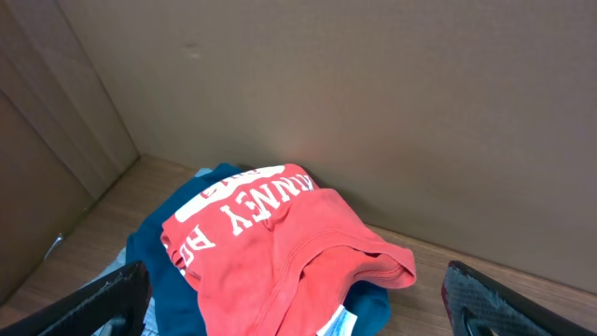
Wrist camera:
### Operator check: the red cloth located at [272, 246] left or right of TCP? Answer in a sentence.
For the red cloth, it's left.

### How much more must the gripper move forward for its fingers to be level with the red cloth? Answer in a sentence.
That'd be 0.17 meters.

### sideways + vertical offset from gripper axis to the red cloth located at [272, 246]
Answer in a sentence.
It's 0.03 meters to the left and 0.14 meters down.

